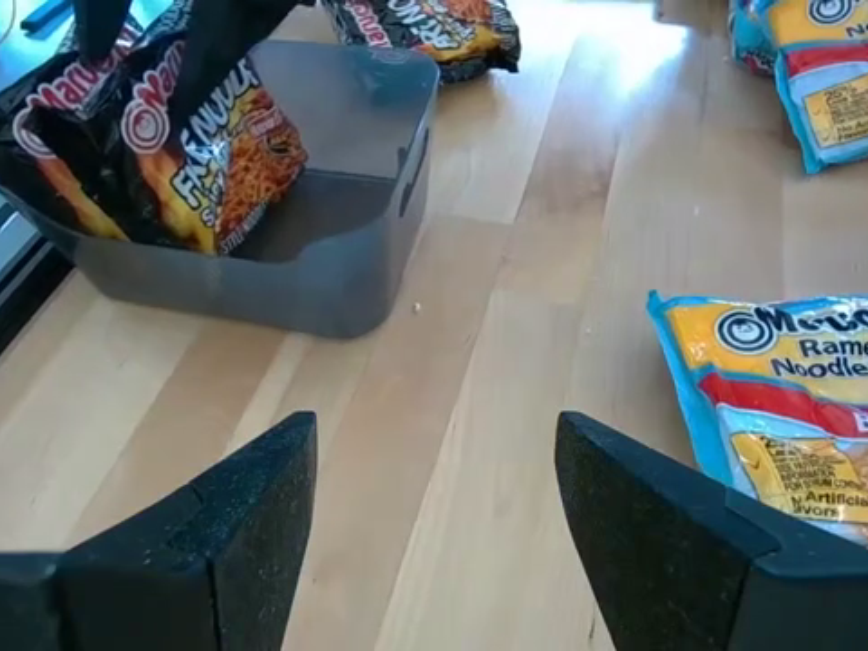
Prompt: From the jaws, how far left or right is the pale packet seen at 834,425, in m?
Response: 0.167m to the right

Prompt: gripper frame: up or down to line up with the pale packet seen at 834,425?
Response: Down

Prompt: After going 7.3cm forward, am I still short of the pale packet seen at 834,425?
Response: Yes

